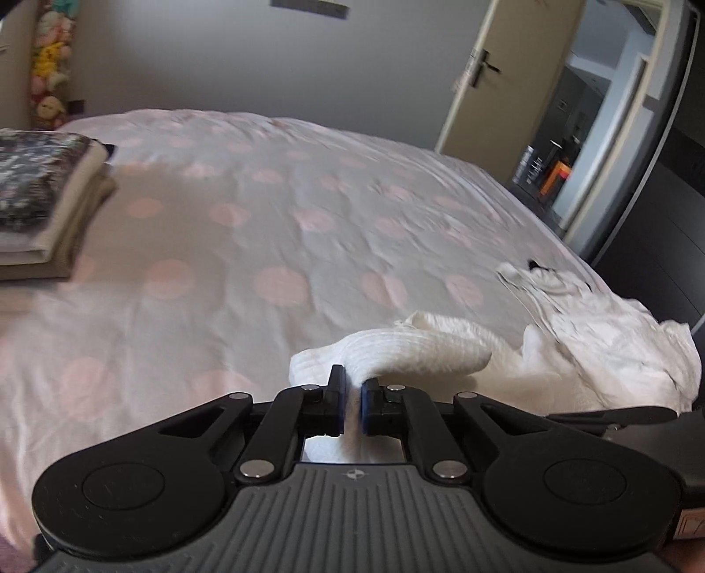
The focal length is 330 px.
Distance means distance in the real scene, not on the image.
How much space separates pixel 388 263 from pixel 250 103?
5.198 feet

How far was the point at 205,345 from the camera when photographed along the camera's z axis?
32.3 cm

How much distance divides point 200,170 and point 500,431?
0.700m

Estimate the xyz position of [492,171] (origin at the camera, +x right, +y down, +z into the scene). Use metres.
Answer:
(0.992, -0.883, 2.103)

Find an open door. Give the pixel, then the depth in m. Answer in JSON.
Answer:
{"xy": [494, 75], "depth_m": 1.552}

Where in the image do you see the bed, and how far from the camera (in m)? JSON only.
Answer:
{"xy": [273, 229], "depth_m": 0.510}

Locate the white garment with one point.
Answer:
[423, 353]

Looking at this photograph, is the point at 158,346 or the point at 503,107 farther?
the point at 503,107

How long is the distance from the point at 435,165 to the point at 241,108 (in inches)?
47.37

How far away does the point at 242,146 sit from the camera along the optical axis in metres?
0.745

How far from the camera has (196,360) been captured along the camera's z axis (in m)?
0.306

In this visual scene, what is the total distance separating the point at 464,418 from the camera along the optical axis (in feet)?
0.281

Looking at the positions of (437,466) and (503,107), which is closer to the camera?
(437,466)

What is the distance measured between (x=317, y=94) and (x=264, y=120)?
2.731 feet

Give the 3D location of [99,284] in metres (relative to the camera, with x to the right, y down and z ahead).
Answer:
(-0.323, -0.012, 0.326)

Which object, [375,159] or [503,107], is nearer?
[375,159]

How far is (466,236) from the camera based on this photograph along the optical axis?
693mm

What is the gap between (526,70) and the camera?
1.558 m

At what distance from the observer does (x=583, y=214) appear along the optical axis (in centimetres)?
161.9

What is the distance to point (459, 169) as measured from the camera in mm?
1143
